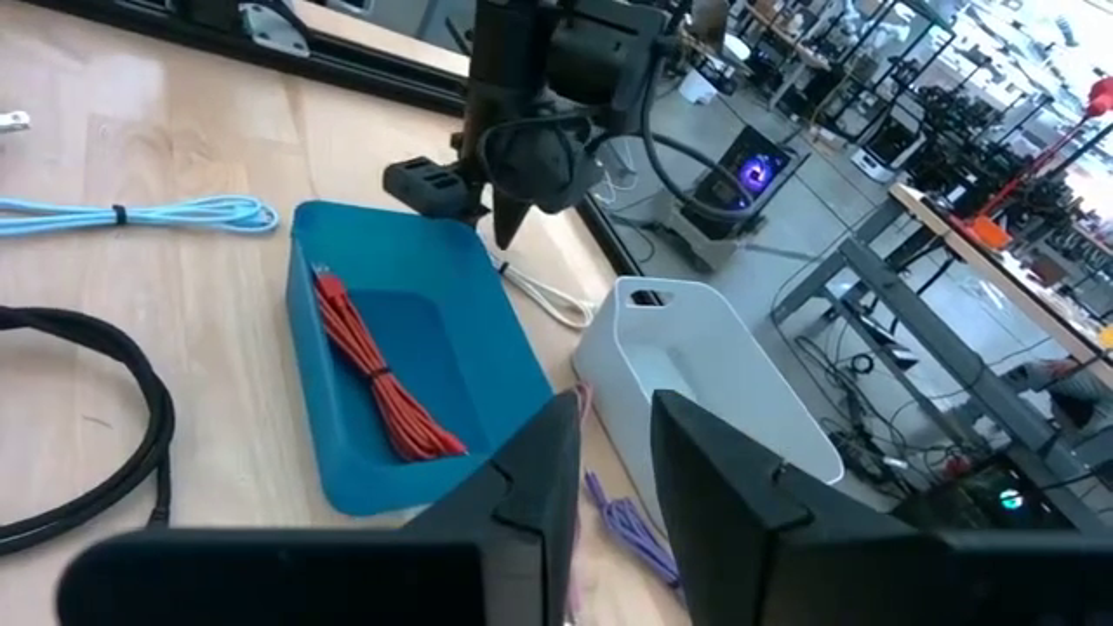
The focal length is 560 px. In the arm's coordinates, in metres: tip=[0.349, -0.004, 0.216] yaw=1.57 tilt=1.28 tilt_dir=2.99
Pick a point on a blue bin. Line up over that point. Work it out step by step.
Blue bin: at (407, 259)
Where the gripper would land: below the picture
Offset right in the picture ≈ -0.044 m
Offset up in the picture ≈ 0.262 m
Picture right, in the arm's axes = (cos(yaw), sin(yaw)) = (cos(1.57), sin(1.57)) = (0.001, 1.000)
Picture up, in the arm's axes = (-sin(yaw), cos(yaw)) = (-1.000, 0.001)
Move = offset right × picture right + offset up × picture up = -0.044 × (0.001, 1.000) + 0.262 × (-1.000, 0.001) = (-0.262, -0.044) m
New position = tip + move = (0.349, -0.004) + (-0.262, -0.044) = (0.087, -0.048) m
Distance to move = √((-0.262)² + (-0.044)²) = 0.266 m
Lined up before moving (within 0.02 m)? 0.266 ≥ 0.02, so no
